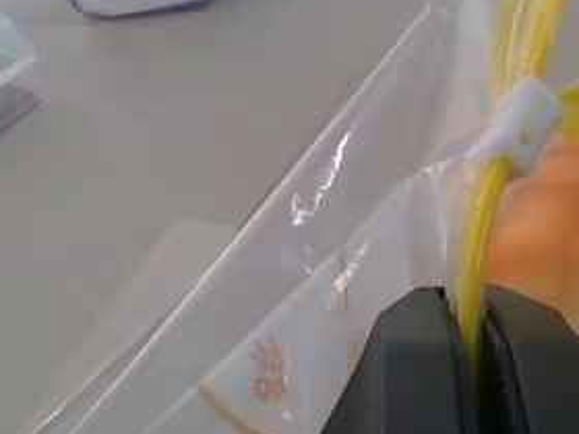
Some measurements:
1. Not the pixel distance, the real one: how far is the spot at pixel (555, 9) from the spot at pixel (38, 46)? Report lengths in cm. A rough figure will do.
43
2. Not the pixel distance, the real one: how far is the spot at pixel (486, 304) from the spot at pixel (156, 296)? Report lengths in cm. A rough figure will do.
22
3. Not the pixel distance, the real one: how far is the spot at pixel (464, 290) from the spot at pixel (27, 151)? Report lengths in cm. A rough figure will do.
35
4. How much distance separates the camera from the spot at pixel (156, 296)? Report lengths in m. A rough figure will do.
0.29
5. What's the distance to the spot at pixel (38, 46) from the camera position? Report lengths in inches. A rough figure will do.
19
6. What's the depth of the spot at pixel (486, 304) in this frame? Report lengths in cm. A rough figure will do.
9
